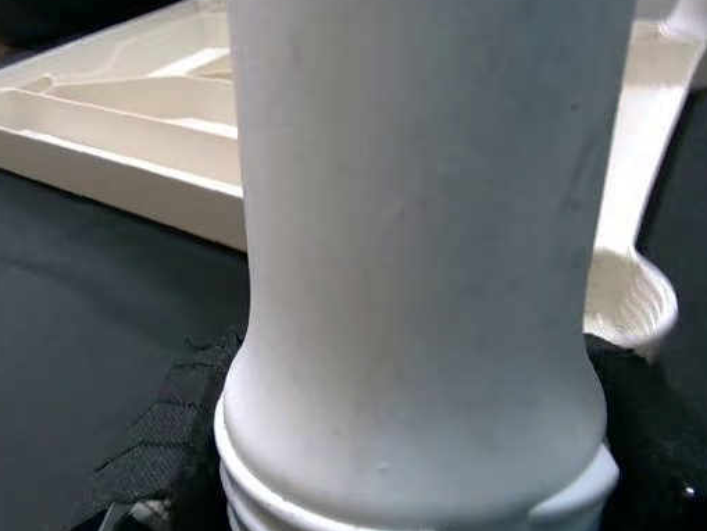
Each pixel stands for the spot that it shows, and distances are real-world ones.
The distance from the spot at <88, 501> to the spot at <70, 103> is 40.8 centimeters.
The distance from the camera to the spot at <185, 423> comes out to 6.7 centimeters.
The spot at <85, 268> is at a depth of 31.0 centimeters.
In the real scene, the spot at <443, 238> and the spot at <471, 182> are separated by 0.6 centimeters, point to point.
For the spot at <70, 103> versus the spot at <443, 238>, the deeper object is the spot at <70, 103>.
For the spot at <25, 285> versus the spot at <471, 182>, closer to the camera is the spot at <471, 182>.
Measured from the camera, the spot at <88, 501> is 5.8 centimeters away.
